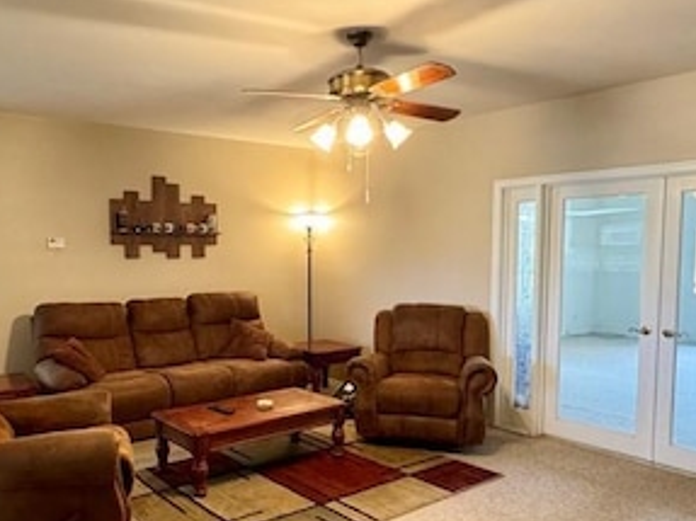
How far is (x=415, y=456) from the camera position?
441 centimetres

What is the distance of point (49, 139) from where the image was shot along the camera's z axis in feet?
16.6

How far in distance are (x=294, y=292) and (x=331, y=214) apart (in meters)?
0.92

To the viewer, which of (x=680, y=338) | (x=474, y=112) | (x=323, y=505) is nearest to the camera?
(x=323, y=505)

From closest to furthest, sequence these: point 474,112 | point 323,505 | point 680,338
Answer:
point 323,505 < point 680,338 < point 474,112

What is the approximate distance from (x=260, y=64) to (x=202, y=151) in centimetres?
239

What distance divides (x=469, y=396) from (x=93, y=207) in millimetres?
3504

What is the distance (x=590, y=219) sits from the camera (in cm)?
486

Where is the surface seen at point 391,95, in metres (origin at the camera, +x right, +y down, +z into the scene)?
(0.20, -0.83, 3.28)

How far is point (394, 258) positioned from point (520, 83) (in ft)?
6.90

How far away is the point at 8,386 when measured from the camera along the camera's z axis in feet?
14.3

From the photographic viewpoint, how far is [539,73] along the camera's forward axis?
415 centimetres

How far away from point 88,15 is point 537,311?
3762mm

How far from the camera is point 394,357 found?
5.26 meters

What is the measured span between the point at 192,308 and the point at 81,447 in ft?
10.1

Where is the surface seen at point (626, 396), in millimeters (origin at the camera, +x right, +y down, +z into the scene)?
(1959, 991, 4636)

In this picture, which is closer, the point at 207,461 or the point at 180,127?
the point at 207,461

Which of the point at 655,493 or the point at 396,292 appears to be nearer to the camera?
the point at 655,493

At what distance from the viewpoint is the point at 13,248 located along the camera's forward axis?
488 cm

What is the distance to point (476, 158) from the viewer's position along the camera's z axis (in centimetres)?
535

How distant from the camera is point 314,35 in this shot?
329cm

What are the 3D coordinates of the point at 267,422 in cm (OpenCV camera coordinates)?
(-53, 104, 386)
